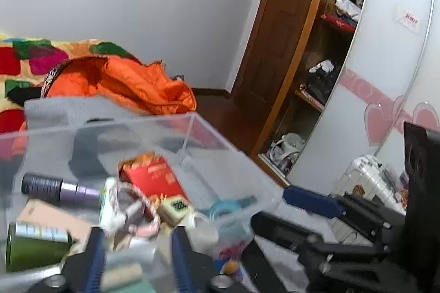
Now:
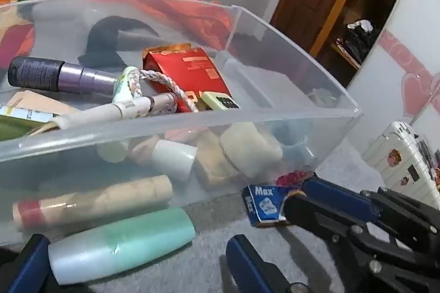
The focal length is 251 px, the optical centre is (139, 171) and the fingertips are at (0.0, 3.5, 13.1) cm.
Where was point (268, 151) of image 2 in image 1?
[206, 240]
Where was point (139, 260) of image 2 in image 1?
out of view
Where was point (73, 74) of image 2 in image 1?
[70, 190]
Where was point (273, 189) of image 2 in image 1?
[216, 259]
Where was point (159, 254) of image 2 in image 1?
out of view
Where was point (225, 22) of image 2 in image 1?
[181, 126]
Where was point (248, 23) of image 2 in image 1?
[199, 129]
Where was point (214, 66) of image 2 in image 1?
[171, 171]
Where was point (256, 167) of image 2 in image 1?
[200, 249]
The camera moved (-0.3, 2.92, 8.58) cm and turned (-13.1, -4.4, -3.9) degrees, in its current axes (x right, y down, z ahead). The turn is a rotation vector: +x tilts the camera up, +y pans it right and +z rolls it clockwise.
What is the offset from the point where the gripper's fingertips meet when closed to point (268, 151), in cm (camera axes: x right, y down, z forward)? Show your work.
Same point in image 1: (206, 240)
Lens distortion: too large to triangulate
Estimated depth ≈ 11.7 cm
Right of the camera ≈ 6.6 cm
Down from the camera ≈ -1.0 cm
From the fingertips = (right, down, depth) - fingertips = (6.6, -1.0, 11.7) - (0.0, 3.5, 13.1) = (6.6, -4.5, -1.4) cm
Between the fingers? no
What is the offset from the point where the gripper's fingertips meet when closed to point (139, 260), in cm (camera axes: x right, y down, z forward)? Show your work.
Same point in image 1: out of view, so can't triangulate
Estimated depth ≈ 11.2 cm
Right of the camera ≈ 0.0 cm
Down from the camera ≈ 4.2 cm
From the fingertips = (right, down, depth) - fingertips = (0.0, 4.2, 11.2) - (0.0, 3.5, 13.1) = (0.0, 0.7, -1.9) cm
Between the fingers? yes
